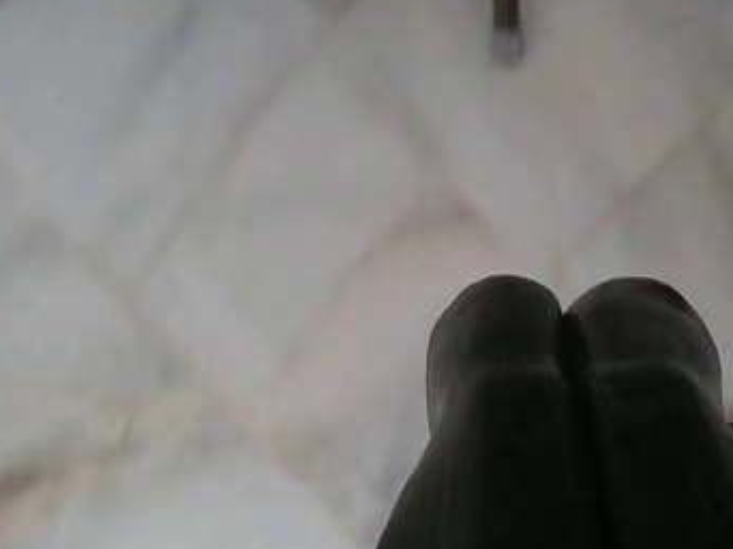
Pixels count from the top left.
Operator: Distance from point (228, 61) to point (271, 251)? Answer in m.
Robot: 0.157 metres
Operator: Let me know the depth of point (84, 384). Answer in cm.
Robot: 73.0 centimetres
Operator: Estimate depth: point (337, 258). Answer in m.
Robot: 0.680 metres
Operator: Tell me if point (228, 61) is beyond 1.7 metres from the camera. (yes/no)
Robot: no
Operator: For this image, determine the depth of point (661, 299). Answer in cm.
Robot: 8.7 centimetres
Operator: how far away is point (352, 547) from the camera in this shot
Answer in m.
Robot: 0.658 metres
